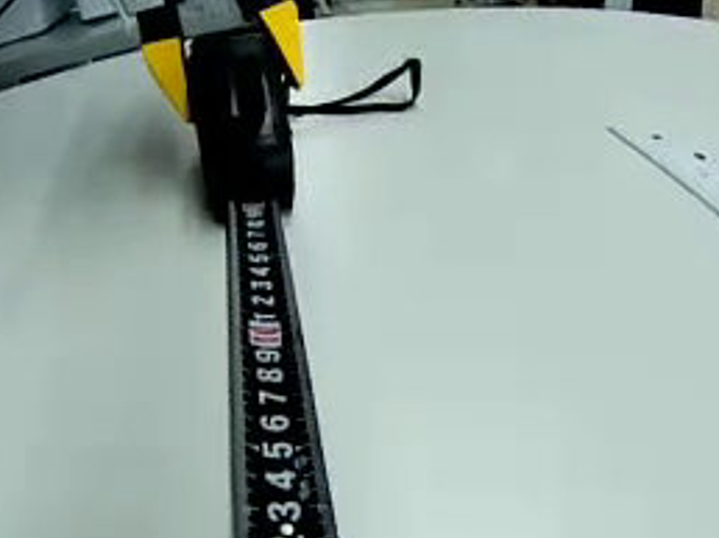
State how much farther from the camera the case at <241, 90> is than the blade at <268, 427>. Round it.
About 0.10 metres further away.
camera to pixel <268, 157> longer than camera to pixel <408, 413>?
Yes
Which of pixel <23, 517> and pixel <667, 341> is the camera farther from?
The more distant is pixel <667, 341>.
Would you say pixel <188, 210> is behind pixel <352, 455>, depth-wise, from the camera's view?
Yes
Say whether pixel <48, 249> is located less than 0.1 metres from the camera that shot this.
No
